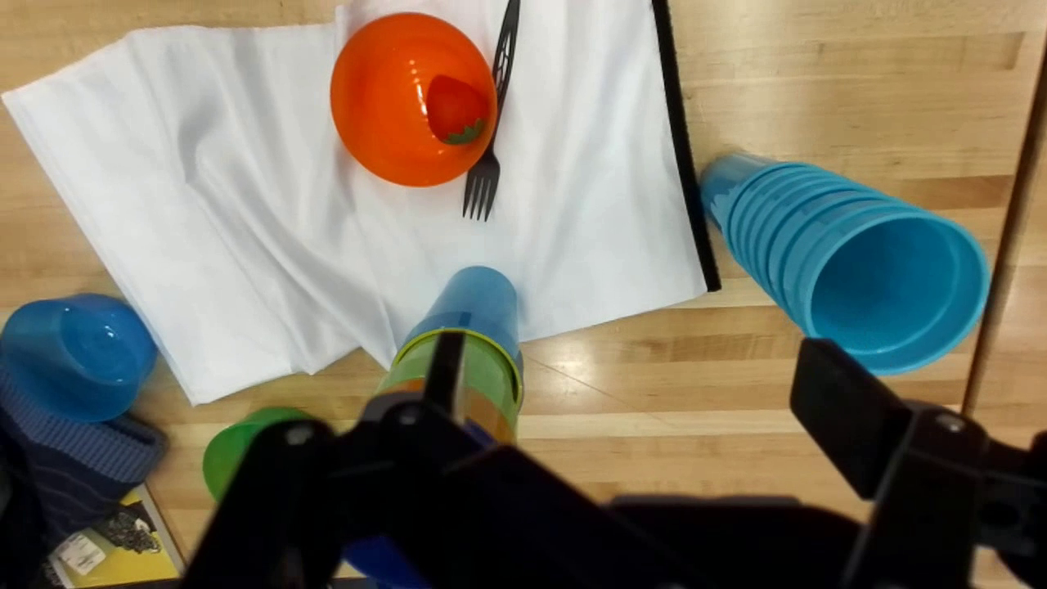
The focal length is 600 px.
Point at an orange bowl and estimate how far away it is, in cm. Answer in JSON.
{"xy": [409, 47], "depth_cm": 43.6}
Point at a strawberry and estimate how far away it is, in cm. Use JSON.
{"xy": [456, 105], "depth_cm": 42.6}
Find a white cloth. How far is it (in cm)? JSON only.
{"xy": [281, 258], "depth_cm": 50.0}
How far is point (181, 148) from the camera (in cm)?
47.0
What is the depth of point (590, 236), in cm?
49.6
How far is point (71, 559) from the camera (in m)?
0.632
